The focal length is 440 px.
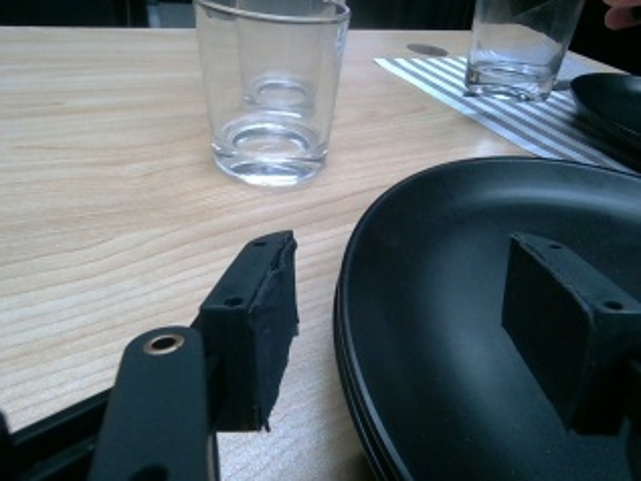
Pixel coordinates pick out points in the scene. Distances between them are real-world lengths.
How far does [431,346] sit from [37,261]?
0.503 feet

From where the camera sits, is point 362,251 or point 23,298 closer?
point 362,251

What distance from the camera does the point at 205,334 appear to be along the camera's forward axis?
0.238ft

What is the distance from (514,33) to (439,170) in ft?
0.62

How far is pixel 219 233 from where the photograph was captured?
7.97 inches

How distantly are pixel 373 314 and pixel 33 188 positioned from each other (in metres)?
0.18

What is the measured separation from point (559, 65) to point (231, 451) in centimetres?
35.0

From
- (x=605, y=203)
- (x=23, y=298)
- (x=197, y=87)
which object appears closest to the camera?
(x=23, y=298)

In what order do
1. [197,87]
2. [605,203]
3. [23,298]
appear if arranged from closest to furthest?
[23,298] → [605,203] → [197,87]

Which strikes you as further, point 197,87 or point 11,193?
point 197,87

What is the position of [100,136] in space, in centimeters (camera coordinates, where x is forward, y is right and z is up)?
(26.4, -12.6, 6.0)

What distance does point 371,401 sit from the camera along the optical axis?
98 millimetres

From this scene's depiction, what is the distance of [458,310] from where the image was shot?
157 mm

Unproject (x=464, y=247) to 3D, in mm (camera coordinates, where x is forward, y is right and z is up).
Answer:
(180, 61, -3)

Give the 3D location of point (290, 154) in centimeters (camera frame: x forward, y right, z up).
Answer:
(22.9, -1.5, 4.4)

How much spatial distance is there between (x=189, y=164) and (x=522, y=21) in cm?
24.8

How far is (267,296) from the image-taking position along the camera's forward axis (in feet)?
0.26

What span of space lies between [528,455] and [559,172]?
0.454 ft

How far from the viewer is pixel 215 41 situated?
19.6 centimetres

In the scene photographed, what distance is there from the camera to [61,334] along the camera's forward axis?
15.3 centimetres

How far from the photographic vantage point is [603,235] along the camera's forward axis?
19.1cm

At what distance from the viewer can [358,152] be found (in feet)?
0.92

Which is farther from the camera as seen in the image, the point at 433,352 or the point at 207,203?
the point at 207,203
